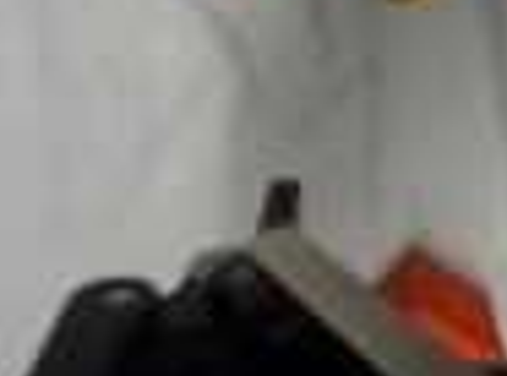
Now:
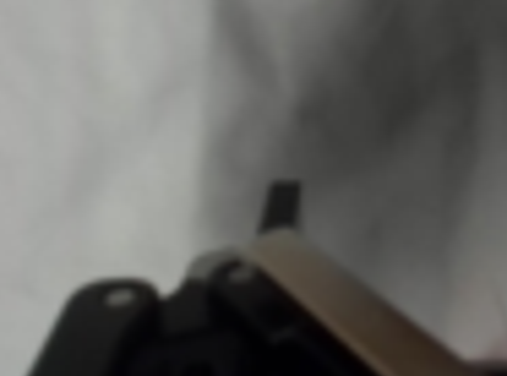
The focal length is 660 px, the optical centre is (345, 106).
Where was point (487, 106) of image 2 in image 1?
[389, 87]
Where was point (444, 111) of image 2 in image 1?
[363, 92]
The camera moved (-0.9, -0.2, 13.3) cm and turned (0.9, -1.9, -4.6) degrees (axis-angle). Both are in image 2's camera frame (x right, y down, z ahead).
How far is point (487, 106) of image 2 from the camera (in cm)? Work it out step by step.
Match in image 1: (389, 87)
Lens distortion: small
With the camera's turn undone = (389, 87) rotated by (-0.9, 1.9, 4.6) degrees = (412, 102)
Shift in x = 412 - 487 = -75 px
Pixels from centre = 412 - 345 = 67 px
Depth = (focal length · move right - pixels from centre · move ahead) / shift = (660 · (-0.9) - 67 · 13.3) / (-75) = (-594 - 891.1) / (-75) = -1485.1 / (-75) = 19.8 cm
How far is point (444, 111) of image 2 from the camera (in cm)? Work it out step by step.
Match in image 1: (363, 92)
Lens distortion: small
With the camera's turn undone = (363, 92) rotated by (-0.9, 1.9, 4.6) degrees = (386, 105)
Shift in x = 386 - 444 = -58 px
Pixels from centre = 386 - 345 = 41 px
Depth = (focal length · move right - pixels from centre · move ahead) / shift = (660 · (-0.9) - 41 · 13.3) / (-58) = (-594 - 545.3) / (-58) = -1139.3 / (-58) = 19.6 cm
